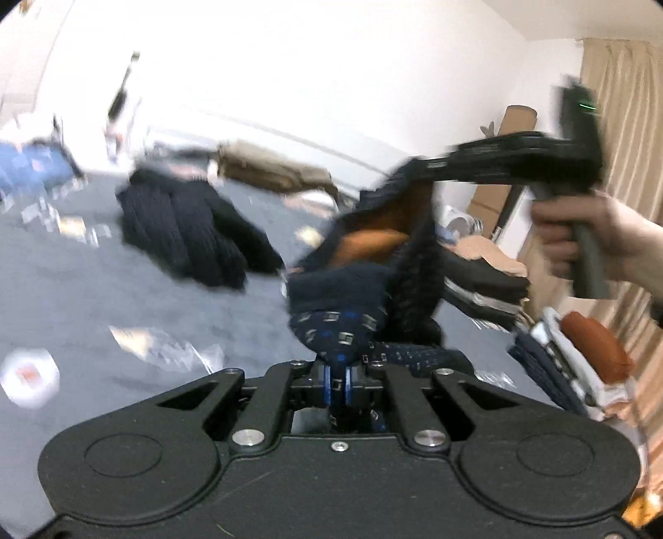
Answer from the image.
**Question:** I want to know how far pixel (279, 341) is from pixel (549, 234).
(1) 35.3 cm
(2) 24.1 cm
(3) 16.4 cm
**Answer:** 1

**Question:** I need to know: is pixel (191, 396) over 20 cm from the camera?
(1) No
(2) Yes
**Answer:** 1

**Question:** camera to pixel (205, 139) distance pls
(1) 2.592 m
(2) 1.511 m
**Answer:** 2

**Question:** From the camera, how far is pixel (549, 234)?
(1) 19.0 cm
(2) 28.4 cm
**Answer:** 1

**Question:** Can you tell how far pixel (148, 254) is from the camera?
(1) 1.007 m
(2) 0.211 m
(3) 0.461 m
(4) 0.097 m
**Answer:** 3

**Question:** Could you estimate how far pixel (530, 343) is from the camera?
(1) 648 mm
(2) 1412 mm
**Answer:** 1

